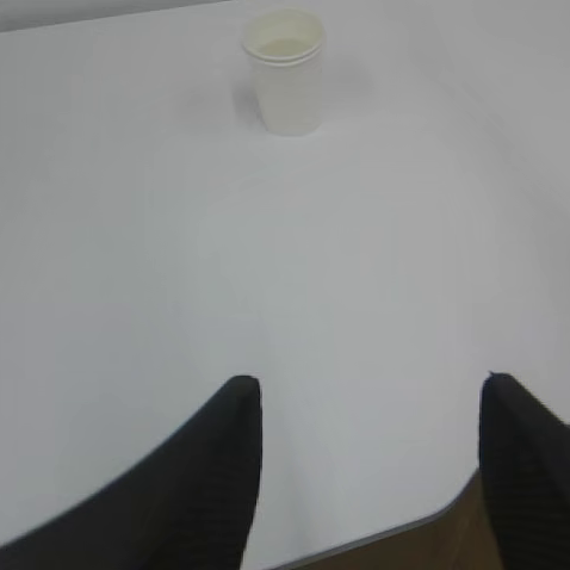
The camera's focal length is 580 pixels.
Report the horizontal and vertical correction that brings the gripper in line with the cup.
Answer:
0.064 metres to the left and 0.049 metres up, then it's aligned.
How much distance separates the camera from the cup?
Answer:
Close to 0.470 metres.
